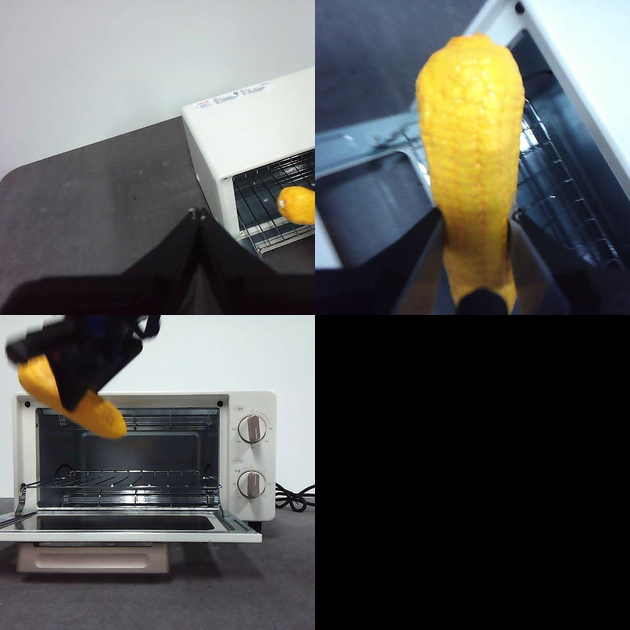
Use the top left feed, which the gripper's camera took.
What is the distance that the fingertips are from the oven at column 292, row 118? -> around 0.370 m
